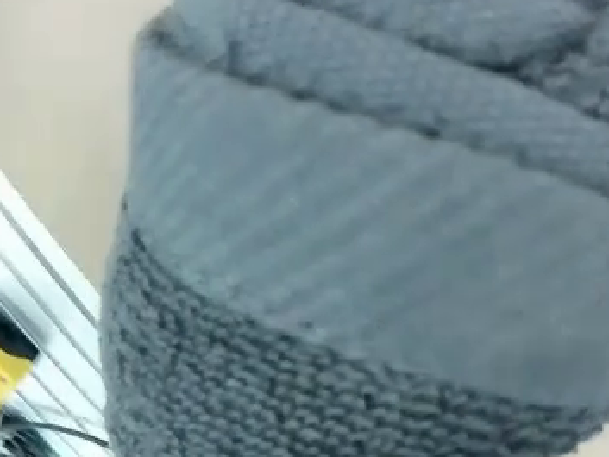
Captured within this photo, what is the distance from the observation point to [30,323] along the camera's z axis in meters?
0.495

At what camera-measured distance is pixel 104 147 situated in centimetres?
28.3

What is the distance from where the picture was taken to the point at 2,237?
0.467 m

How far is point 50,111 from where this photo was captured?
27.7cm

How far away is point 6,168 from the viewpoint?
288 millimetres

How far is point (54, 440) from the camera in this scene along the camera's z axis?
537mm

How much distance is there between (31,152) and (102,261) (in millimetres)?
66

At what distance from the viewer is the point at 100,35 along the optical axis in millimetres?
263

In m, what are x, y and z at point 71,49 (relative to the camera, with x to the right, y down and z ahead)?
(-0.106, -0.084, 0.266)

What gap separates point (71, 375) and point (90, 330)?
52mm

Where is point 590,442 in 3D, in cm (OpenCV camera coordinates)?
(17.7, 12.8, 34.0)

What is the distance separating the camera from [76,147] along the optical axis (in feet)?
0.933

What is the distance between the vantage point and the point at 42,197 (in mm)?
294

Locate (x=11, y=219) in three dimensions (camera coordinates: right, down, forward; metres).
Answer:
(-0.234, -0.011, 0.462)
